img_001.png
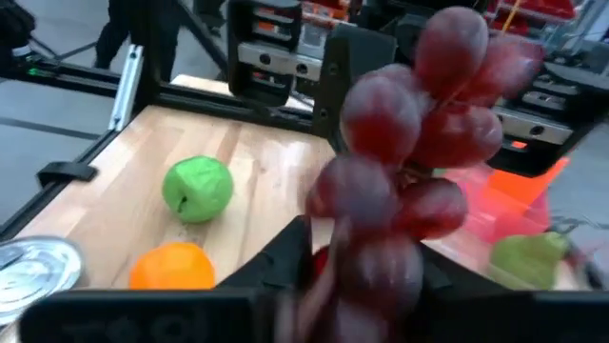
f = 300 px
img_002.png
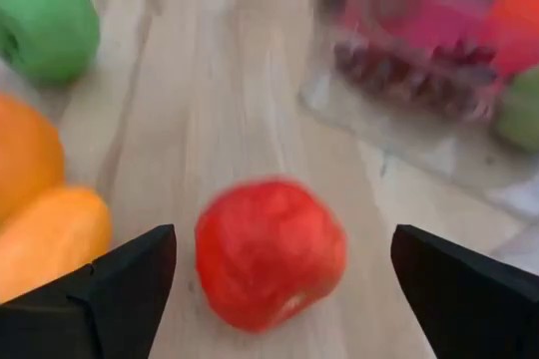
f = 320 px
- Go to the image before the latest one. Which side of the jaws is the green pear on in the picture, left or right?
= right
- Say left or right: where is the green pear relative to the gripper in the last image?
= right
